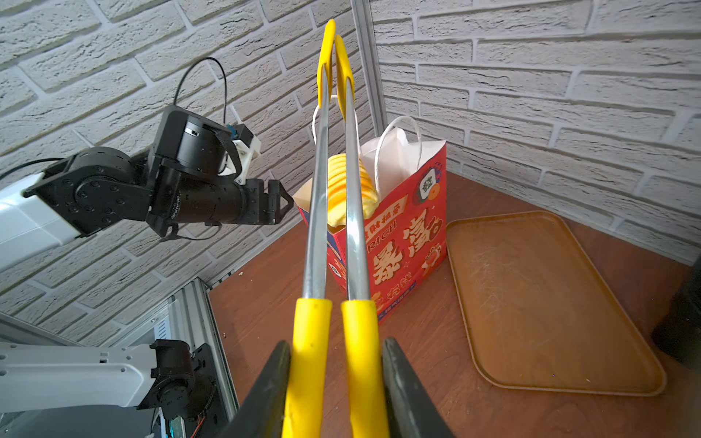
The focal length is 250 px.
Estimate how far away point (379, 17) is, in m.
0.644
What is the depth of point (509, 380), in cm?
35.9
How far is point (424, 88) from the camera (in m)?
0.650
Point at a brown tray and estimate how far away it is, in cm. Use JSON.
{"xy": [553, 336], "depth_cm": 37.7}
